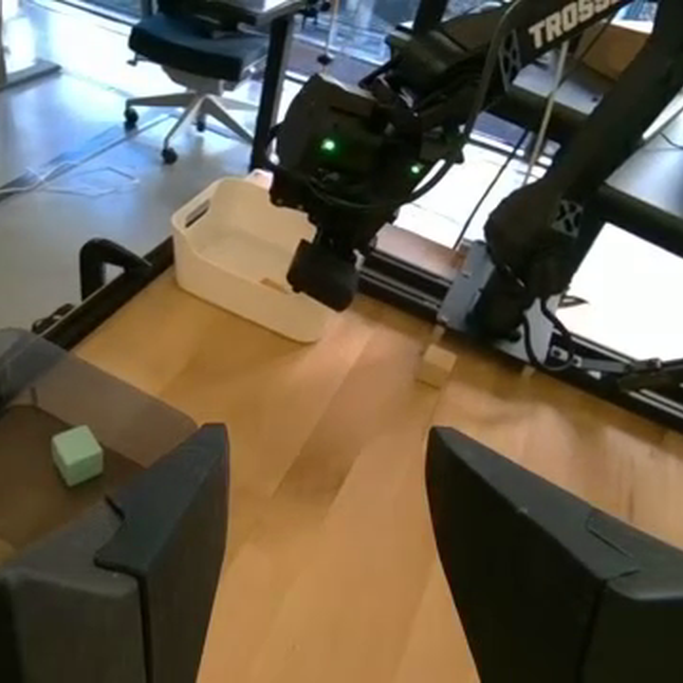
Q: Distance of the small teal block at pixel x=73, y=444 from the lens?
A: Its depth is about 48.6 cm.
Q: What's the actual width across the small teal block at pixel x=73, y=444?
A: roughly 3.6 cm
